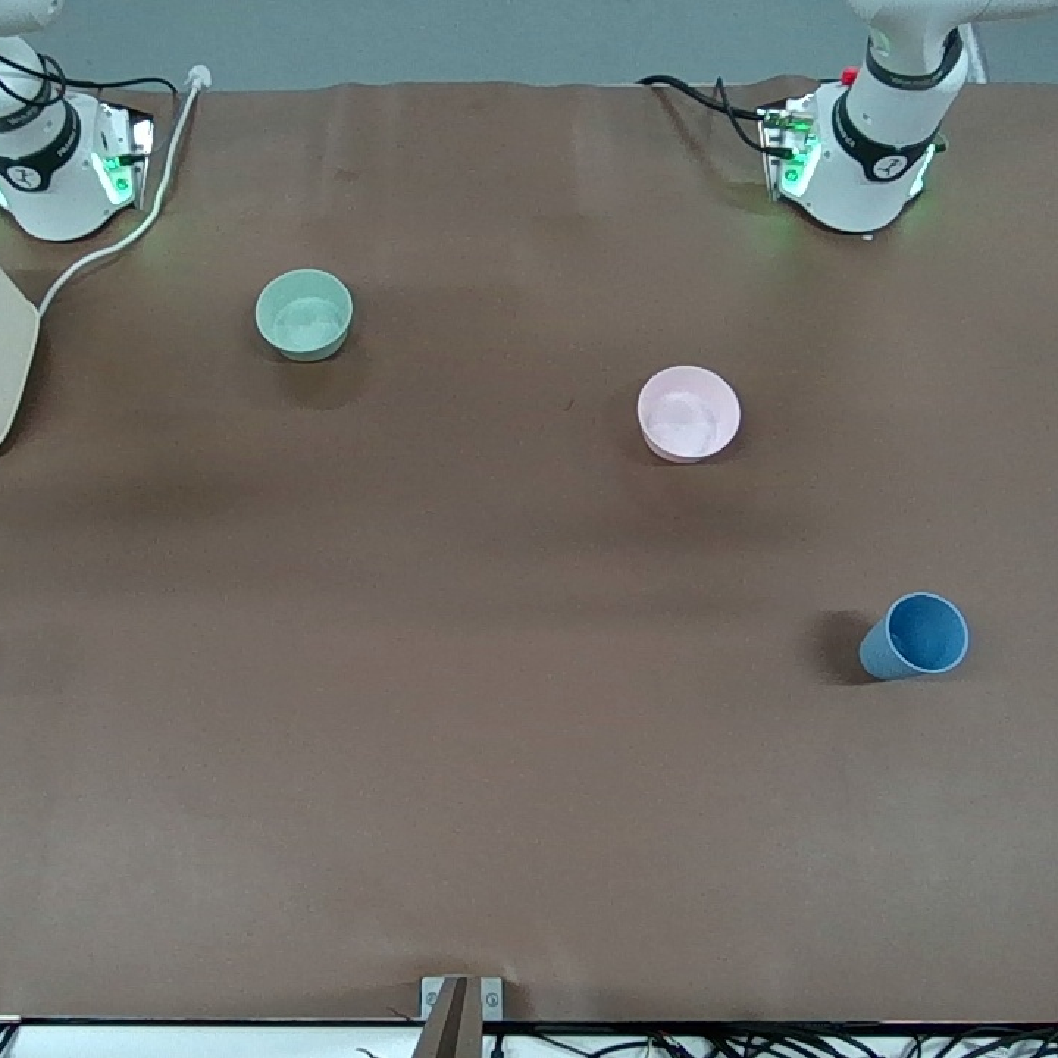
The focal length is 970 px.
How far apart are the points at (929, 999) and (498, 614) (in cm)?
57.4
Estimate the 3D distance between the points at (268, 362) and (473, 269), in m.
0.291
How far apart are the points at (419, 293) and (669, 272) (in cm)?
32.7
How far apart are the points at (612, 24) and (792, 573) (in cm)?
191.8
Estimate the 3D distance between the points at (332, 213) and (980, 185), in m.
0.873
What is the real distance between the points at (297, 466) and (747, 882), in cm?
68.5
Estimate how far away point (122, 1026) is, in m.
0.969
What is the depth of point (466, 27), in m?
2.513
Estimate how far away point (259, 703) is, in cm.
107.7
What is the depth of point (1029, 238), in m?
1.276
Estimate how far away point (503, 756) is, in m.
1.048
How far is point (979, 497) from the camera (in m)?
1.144
